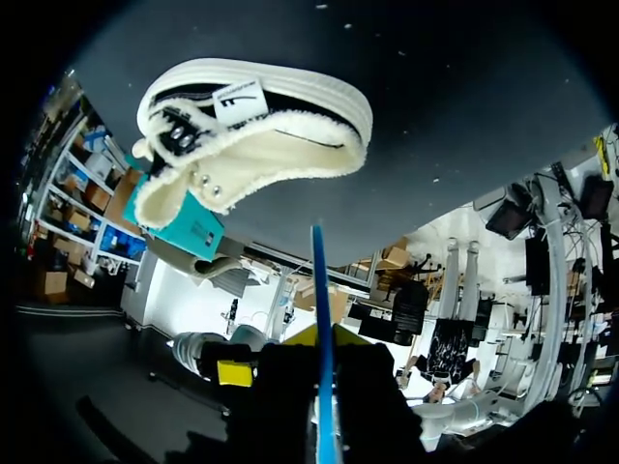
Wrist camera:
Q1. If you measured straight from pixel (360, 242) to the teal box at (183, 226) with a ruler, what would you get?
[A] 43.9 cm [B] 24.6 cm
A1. A

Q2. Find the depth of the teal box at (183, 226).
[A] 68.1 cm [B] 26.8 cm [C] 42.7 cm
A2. C

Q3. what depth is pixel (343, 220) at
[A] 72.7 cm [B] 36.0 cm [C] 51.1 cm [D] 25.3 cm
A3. B

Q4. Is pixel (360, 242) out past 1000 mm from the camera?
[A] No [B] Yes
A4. A

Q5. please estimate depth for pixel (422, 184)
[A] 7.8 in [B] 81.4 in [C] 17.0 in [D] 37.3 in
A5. A

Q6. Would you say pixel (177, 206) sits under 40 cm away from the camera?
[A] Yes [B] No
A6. A

